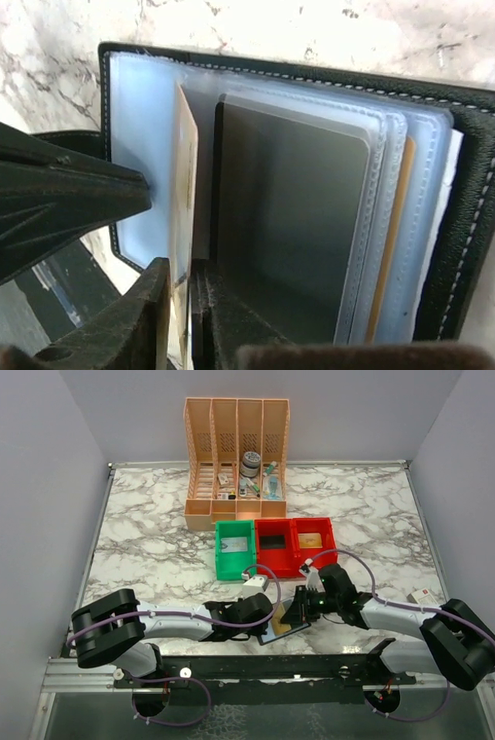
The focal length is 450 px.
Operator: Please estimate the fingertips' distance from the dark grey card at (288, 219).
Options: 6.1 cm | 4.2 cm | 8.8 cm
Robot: 4.2 cm
